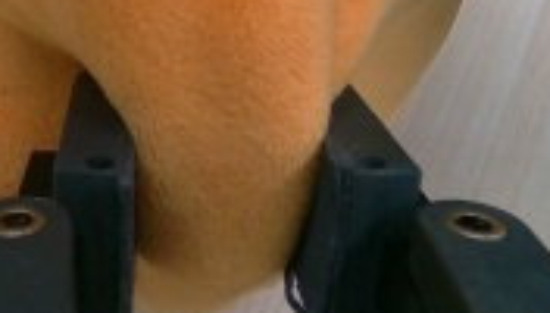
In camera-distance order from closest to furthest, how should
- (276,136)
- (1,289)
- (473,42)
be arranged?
(1,289) < (276,136) < (473,42)

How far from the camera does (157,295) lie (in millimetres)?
94

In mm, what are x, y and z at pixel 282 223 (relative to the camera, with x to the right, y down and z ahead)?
(0, 8, 87)

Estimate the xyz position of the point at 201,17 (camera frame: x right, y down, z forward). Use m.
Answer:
(-0.008, -0.015, 0.072)

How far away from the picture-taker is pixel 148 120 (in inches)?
3.11

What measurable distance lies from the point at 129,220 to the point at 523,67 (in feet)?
0.64

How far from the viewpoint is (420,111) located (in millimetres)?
215

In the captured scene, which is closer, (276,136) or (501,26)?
(276,136)

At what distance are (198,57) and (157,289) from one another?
0.115ft

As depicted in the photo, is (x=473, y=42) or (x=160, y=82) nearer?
(x=160, y=82)

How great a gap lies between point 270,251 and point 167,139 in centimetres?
2.0

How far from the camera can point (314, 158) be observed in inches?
3.29

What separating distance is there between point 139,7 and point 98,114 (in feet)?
0.06

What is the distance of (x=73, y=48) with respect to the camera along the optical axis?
0.260ft

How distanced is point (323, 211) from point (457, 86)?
0.509 ft

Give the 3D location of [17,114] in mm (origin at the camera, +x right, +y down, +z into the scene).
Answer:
(-37, -6, 93)

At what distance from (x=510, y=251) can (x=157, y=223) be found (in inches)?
1.56

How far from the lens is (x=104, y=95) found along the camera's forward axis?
0.290ft

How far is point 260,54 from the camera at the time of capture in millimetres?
74

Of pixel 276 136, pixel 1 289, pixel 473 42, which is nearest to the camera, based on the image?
pixel 1 289

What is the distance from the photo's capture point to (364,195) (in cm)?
7.8

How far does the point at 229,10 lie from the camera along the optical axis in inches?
2.83
